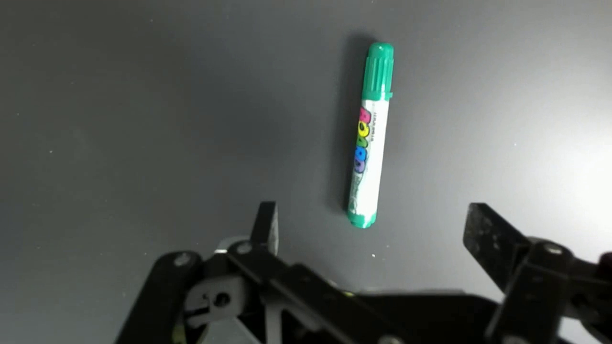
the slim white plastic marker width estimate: 1.8 cm.
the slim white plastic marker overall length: 12.0 cm.
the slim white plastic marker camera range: 22.2 cm.
